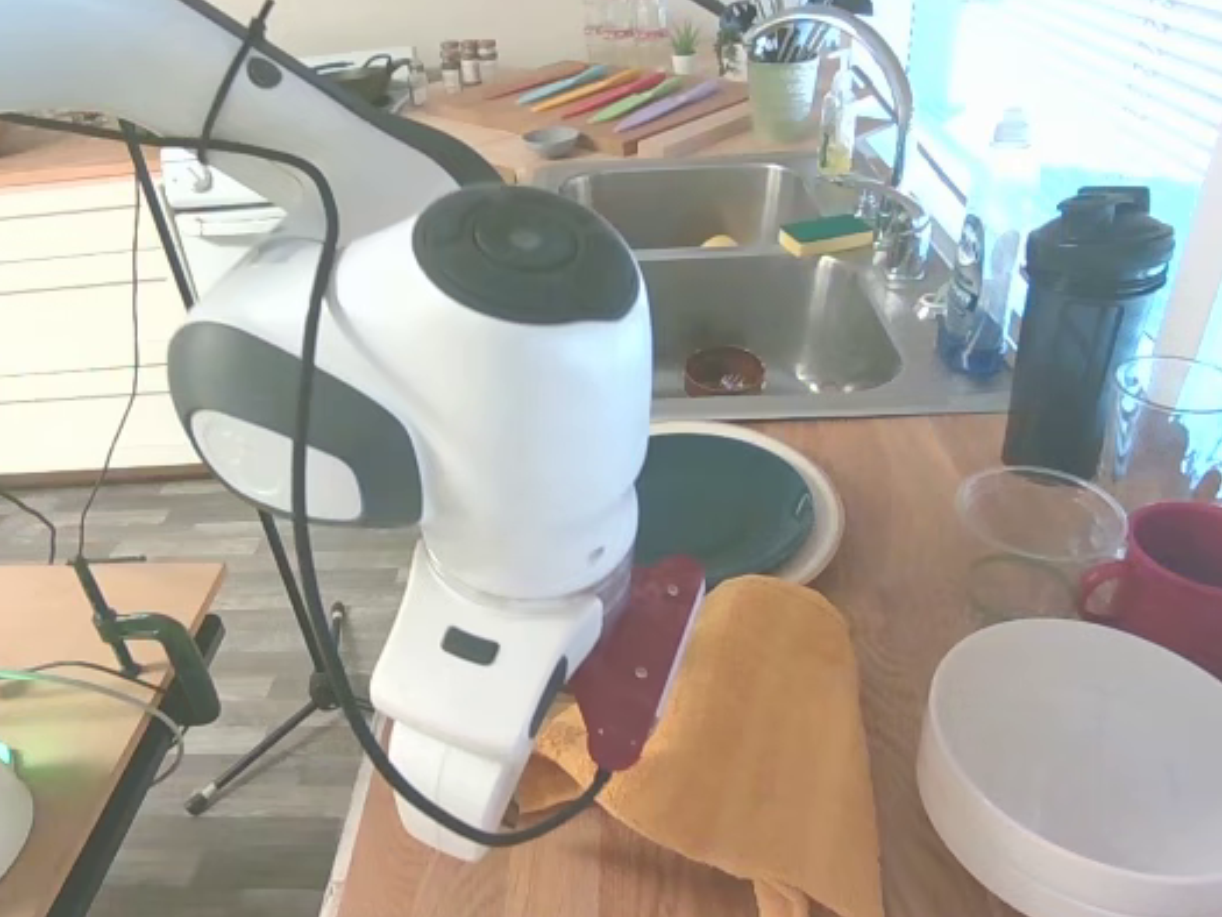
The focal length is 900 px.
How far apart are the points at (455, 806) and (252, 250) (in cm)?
22.2
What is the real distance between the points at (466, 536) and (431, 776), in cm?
9.6
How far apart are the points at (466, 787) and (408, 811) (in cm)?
3.8
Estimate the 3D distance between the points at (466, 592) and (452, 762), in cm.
6.4
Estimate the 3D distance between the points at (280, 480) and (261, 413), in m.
0.034
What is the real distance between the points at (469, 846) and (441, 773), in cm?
4.0
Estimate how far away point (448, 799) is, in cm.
34.3
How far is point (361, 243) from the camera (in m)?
0.290
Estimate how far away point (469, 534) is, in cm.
32.2
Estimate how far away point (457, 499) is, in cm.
30.5
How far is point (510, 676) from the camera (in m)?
0.329
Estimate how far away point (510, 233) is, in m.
0.268
